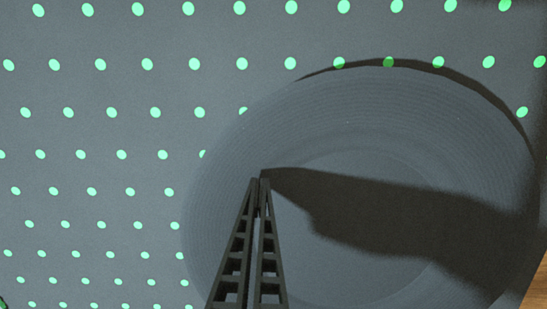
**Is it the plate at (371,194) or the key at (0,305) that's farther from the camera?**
The key.

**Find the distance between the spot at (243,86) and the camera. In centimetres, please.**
About 13.5cm.

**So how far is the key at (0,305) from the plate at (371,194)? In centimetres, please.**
About 33.4cm.

